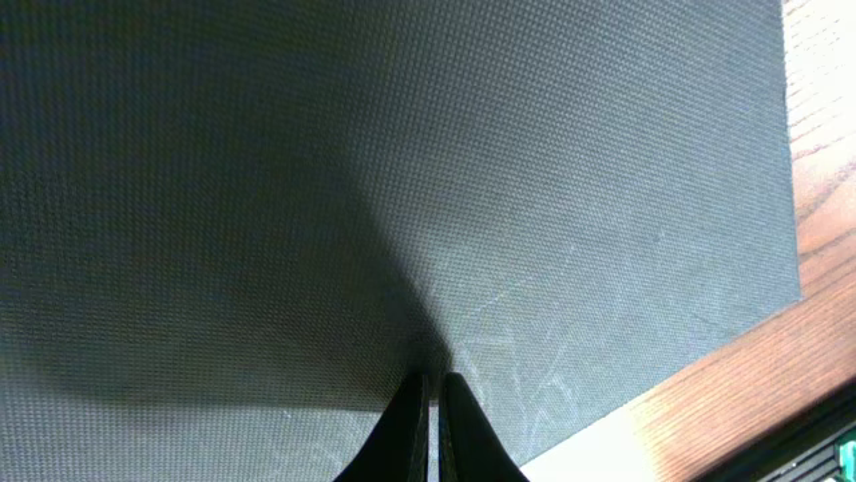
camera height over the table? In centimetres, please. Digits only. 16
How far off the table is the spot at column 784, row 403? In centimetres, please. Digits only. 0
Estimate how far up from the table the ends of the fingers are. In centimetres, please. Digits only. 9
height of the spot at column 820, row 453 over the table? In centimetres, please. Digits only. 2
